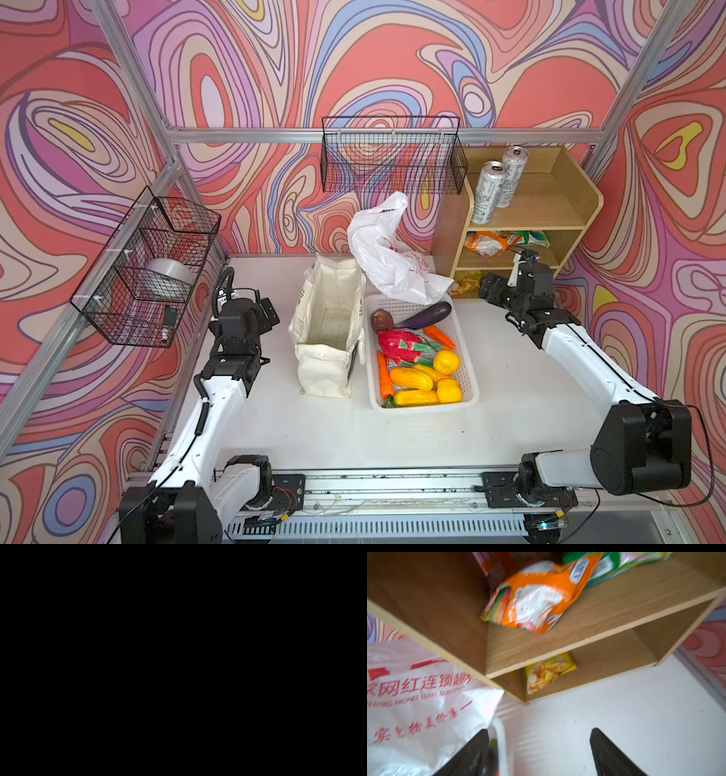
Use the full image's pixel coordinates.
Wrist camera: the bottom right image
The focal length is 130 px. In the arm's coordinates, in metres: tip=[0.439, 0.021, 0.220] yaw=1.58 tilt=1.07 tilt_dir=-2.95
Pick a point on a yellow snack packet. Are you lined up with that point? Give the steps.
Yellow snack packet: at (549, 674)
Where the gripper would land, going straight down: (569, 744)
Offset right in the picture: about -0.023 m
Offset up in the picture: about 0.130 m
Picture right, in the arm's axes = (cos(yaw), sin(yaw)) = (cos(1.58), sin(1.58)) = (-0.009, 1.000)
Picture up, in the arm's axes = (-sin(yaw), cos(yaw)) = (-1.000, -0.009)
Move = offset right * picture right + offset up * picture up = -0.023 * (-0.009, 1.000) + 0.130 * (-1.000, -0.009) = (-0.130, -0.024) m
New position = tip + move = (0.439, 0.021) + (-0.130, -0.024) = (0.309, -0.003) m
Distance to move = sqrt((-0.130)^2 + (-0.024)^2) = 0.132 m
Lined up (within 0.02 m)? 0.132 >= 0.02, so no
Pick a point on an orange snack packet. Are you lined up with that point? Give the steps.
Orange snack packet: at (533, 600)
Where the gripper would land, going straight down: (569, 744)
Offset right in the picture: about -0.002 m
Offset up in the picture: about 0.146 m
Picture right, in the arm's axes = (cos(yaw), sin(yaw)) = (cos(1.58), sin(1.58)) = (-0.009, 1.000)
Picture up, in the arm's axes = (-sin(yaw), cos(yaw)) = (-1.000, -0.009)
Move = offset right * picture right + offset up * picture up = -0.002 * (-0.009, 1.000) + 0.146 * (-1.000, -0.009) = (-0.146, -0.003) m
New position = tip + move = (0.439, 0.021) + (-0.146, -0.003) = (0.293, 0.018) m
Distance to move = sqrt((-0.146)^2 + (-0.003)^2) = 0.146 m
Lined up (within 0.02 m)? 0.146 >= 0.02, so no
